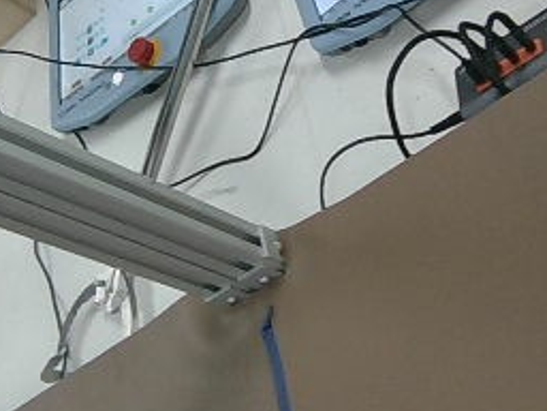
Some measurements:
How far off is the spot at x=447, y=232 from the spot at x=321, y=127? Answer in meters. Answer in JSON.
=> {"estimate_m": 0.278}
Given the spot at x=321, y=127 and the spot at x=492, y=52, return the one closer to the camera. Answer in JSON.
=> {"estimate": "spot at x=492, y=52"}
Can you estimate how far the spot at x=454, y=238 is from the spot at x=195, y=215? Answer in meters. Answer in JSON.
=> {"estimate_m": 0.167}
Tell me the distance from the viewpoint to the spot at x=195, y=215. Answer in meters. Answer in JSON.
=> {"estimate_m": 0.649}
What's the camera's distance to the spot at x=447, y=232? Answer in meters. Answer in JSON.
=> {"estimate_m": 0.624}
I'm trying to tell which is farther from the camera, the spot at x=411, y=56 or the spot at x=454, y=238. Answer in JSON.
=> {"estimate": "spot at x=411, y=56"}
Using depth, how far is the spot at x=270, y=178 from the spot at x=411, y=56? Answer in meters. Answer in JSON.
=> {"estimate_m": 0.174}
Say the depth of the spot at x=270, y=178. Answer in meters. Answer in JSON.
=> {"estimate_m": 0.905}
